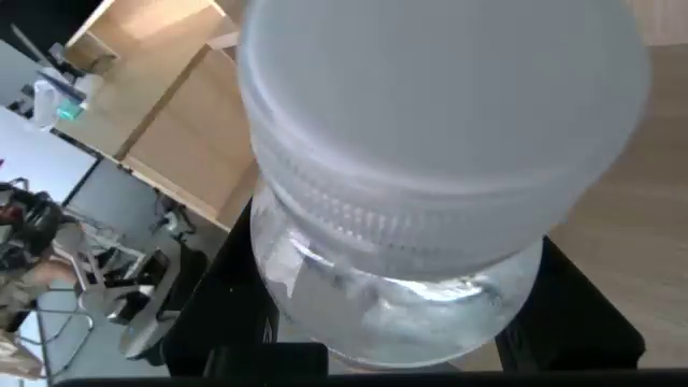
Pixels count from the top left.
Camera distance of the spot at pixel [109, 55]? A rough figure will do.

138 cm

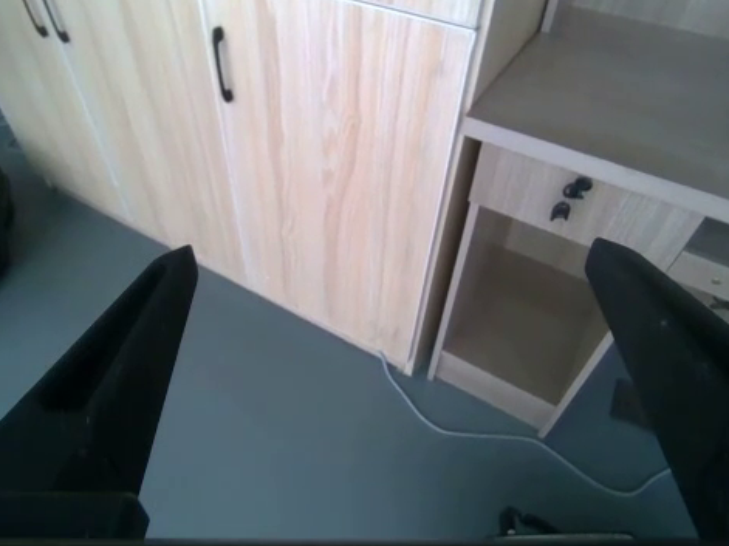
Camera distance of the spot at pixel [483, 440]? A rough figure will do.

101 cm

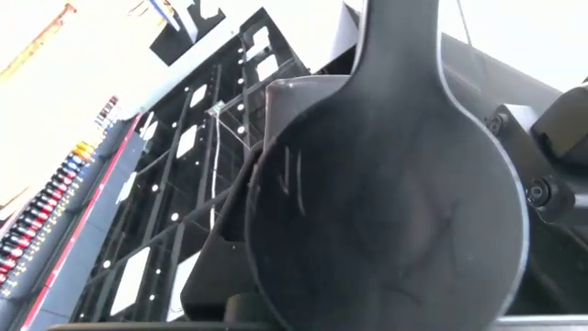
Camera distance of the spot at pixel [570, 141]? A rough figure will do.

17 cm

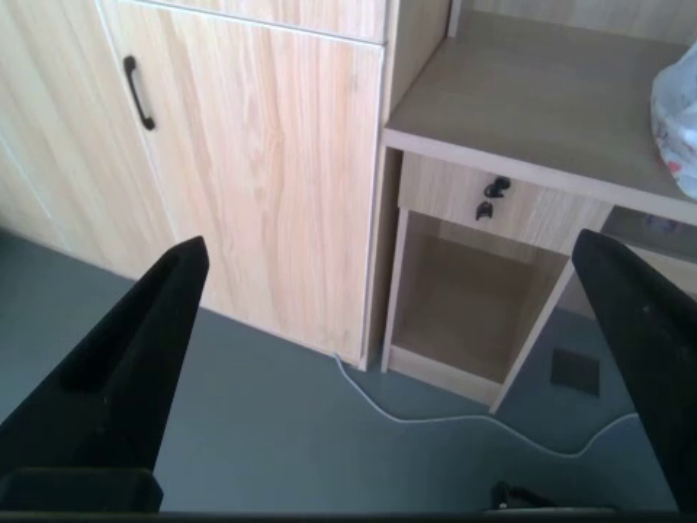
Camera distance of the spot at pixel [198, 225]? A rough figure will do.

88 cm

